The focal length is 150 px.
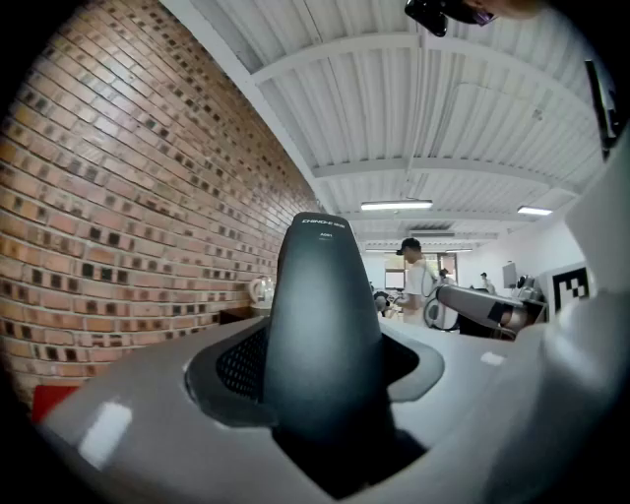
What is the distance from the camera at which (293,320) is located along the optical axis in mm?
77

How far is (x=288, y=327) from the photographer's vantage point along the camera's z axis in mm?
75

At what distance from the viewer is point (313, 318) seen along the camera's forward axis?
79 mm

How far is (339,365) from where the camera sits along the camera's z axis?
2.51 inches

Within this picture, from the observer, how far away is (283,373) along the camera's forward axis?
5.9 cm

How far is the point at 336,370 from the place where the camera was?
0.204 ft

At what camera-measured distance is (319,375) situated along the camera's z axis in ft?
0.196

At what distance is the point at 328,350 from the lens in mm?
68

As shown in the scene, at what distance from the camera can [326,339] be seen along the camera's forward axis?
0.072m
